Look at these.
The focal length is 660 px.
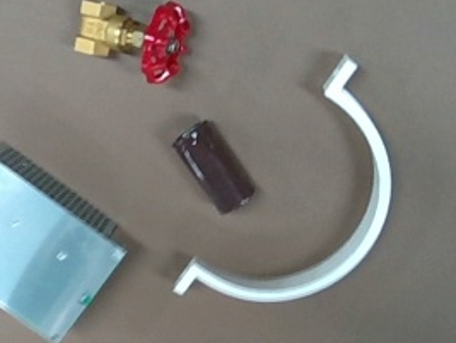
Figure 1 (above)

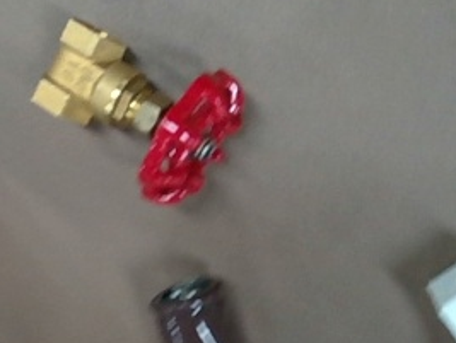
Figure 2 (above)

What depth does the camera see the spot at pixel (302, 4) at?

~25.5 centimeters

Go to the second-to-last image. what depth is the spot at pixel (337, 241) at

~49.3 centimeters

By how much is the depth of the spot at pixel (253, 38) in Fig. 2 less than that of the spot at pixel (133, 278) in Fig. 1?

25.0 centimeters

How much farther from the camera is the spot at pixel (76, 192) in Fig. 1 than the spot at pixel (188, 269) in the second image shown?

21.8 centimeters

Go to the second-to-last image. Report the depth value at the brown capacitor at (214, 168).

~46.2 centimeters

